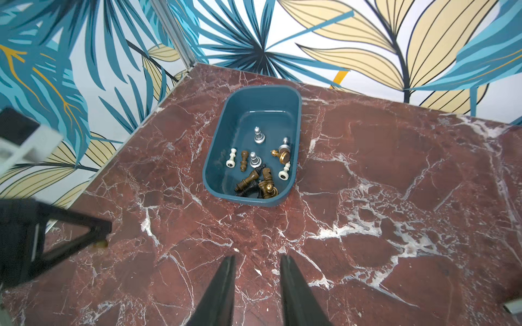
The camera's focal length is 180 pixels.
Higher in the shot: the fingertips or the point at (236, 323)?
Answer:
In the shot, the fingertips appear higher than the point at (236, 323).
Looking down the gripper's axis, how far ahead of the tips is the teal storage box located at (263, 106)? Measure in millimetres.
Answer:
Looks like 388 mm.
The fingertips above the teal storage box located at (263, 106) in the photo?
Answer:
No.
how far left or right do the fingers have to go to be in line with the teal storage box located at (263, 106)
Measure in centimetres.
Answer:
1.5 cm to the right or so.
